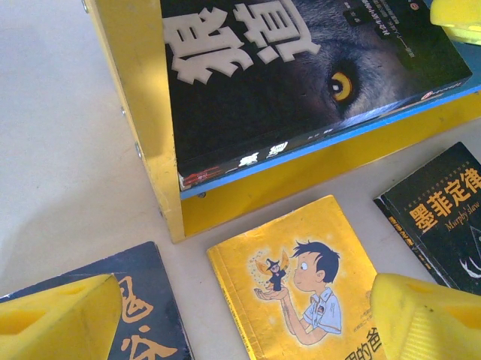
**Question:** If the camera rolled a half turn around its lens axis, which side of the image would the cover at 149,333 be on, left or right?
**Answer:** right

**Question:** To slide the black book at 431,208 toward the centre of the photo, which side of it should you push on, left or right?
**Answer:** right

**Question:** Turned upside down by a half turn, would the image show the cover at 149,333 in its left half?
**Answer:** no

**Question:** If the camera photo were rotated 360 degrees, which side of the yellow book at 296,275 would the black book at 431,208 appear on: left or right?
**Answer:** right

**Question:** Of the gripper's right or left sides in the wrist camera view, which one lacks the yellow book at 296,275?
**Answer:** left

